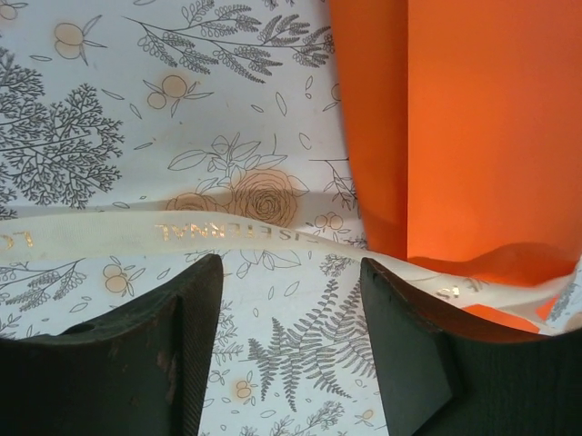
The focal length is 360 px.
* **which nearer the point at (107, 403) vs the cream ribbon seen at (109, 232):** The point at (107, 403).
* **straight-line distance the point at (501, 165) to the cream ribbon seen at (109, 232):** 20.9 cm.
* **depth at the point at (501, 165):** 18.8 cm.
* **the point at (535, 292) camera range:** 20.1 cm.
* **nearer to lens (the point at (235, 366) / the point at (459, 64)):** The point at (459, 64).
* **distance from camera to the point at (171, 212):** 19.0 cm.
